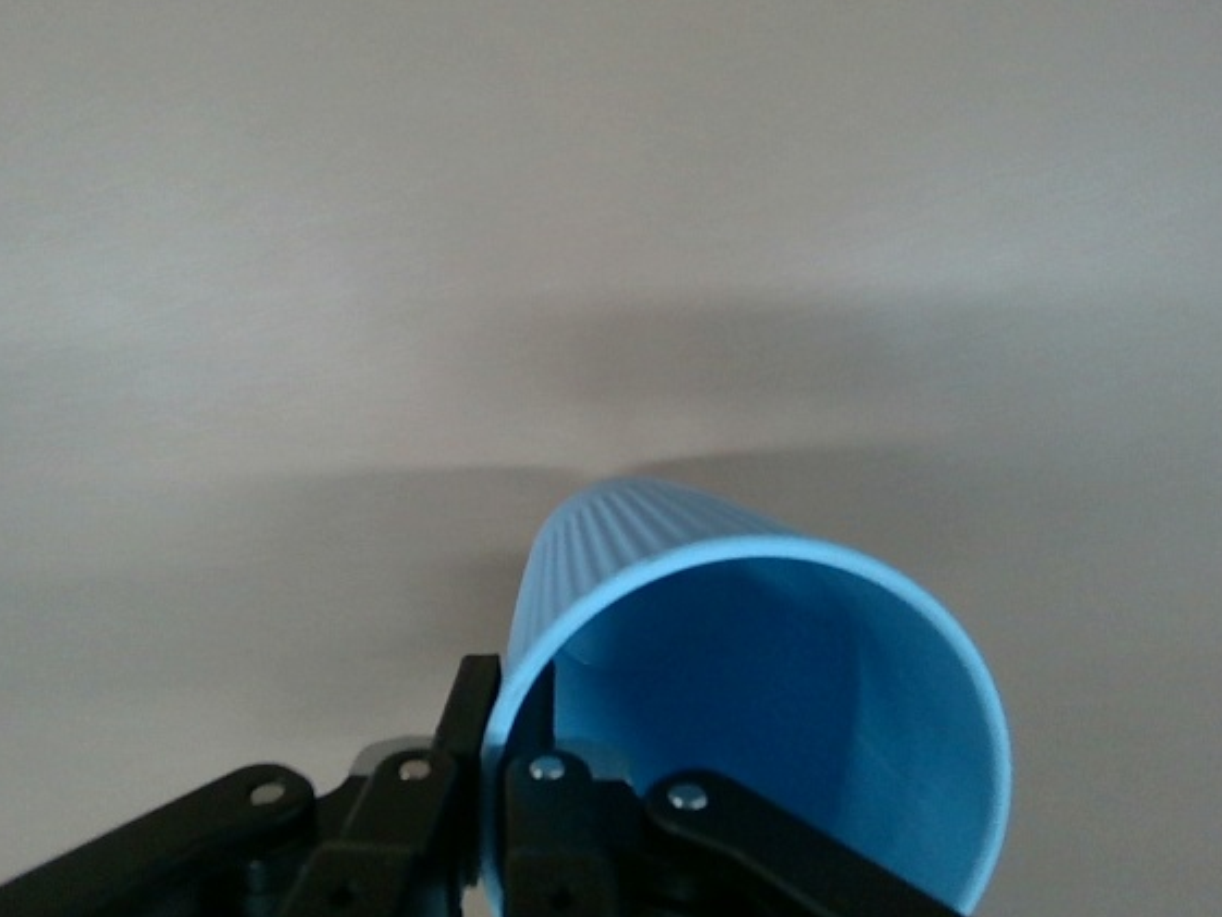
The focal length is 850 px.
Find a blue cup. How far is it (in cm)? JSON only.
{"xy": [726, 641], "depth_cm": 21.6}
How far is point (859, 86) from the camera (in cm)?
24.2
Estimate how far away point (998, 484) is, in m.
0.256
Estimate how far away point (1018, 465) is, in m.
0.256
